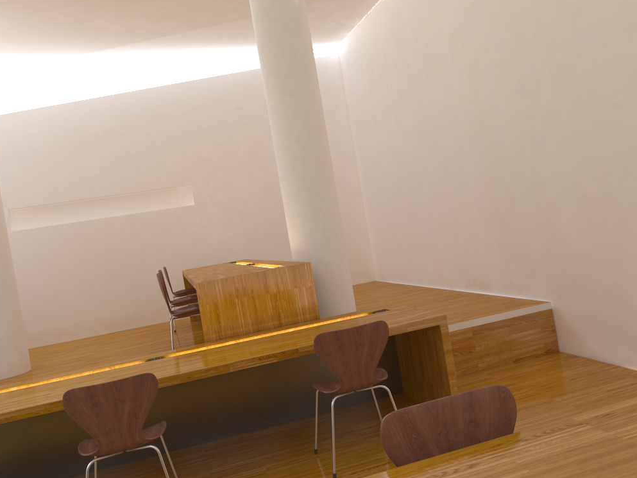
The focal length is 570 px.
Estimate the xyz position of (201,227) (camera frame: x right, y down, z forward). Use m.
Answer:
(-1.48, -0.15, 7.19)

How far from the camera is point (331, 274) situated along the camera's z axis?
4.26 meters

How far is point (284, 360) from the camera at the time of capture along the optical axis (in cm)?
366

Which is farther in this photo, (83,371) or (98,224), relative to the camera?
(98,224)

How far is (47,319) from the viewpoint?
264 inches

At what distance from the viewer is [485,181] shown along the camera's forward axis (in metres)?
4.82

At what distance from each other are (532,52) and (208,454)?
341 centimetres

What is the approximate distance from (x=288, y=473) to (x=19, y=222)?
544 centimetres

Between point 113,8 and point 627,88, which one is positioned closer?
point 627,88

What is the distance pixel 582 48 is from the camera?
3537 millimetres

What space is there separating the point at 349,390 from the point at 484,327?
1.65 m

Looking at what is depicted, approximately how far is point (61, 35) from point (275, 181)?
2.95 m

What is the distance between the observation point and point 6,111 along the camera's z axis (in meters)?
6.76

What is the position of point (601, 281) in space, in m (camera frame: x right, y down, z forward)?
(1.85, 0.28, 3.71)

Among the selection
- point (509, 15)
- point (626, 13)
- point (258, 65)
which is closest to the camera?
point (626, 13)

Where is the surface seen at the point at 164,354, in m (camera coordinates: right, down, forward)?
(-0.92, 0.69, 3.40)

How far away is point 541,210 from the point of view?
4.18 meters

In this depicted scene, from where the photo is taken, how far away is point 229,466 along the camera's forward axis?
3083 mm

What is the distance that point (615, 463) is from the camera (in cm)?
118

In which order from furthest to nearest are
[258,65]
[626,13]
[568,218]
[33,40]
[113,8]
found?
[258,65], [33,40], [113,8], [568,218], [626,13]

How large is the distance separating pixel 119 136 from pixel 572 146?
5254 millimetres

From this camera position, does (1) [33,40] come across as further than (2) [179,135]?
No

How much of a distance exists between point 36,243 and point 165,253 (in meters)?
1.46
